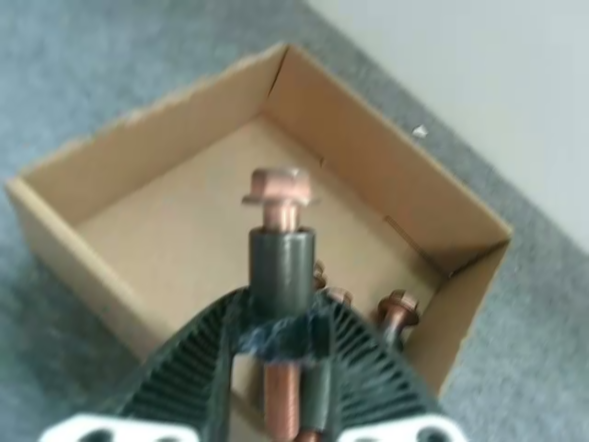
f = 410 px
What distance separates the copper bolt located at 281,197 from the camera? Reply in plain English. The copper bolt located at 281,197 is at a depth of 100 mm.
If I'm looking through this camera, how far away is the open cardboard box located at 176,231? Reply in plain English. The distance from the camera to the open cardboard box located at 176,231 comes out to 196 mm.
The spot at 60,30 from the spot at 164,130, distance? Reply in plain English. As the crow flies, the spot at 60,30 to the spot at 164,130 is 124 mm.
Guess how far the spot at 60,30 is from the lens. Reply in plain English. Measured from the camera, the spot at 60,30 is 244 mm away.
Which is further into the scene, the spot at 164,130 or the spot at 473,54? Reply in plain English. Comparing the spot at 473,54 and the spot at 164,130, the more distant object is the spot at 473,54.
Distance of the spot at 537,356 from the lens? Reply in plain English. In this image, the depth of the spot at 537,356 is roughly 242 mm.
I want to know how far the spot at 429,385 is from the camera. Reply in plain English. In this image, the depth of the spot at 429,385 is roughly 156 mm.
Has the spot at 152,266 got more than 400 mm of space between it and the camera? no
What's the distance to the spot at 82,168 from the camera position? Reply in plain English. Looking through the camera, the spot at 82,168 is about 157 mm away.
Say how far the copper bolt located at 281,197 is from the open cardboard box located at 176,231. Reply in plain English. As the crow flies, the copper bolt located at 281,197 to the open cardboard box located at 176,231 is 112 mm.
